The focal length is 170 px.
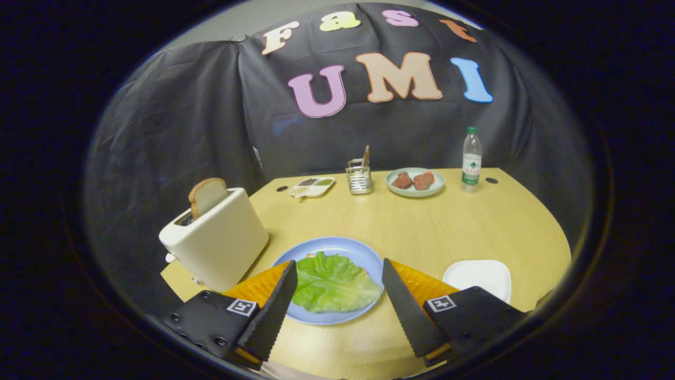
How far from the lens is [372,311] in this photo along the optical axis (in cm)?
21.0

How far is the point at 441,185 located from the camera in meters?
0.505

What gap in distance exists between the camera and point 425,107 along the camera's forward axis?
671 mm

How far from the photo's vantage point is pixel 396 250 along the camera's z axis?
1.092ft

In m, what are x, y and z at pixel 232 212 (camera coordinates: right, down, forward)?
(-0.224, 0.038, 0.303)

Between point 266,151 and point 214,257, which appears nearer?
point 214,257

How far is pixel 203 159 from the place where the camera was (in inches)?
27.05

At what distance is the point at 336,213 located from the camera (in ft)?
1.694

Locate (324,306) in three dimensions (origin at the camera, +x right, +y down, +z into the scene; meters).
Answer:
(-0.028, 0.195, 0.216)

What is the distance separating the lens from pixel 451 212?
1.368ft

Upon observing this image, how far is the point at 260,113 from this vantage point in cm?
88.8

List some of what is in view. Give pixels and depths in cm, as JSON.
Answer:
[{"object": "blue plate", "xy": [364, 254], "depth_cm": 31.6}]

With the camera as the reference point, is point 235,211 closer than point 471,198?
Yes

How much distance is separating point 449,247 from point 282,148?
1009mm

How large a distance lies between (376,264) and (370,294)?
0.067 metres

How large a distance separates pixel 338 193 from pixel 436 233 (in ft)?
1.293

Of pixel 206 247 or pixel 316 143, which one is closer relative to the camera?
pixel 206 247

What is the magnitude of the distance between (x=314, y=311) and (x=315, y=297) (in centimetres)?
2.8
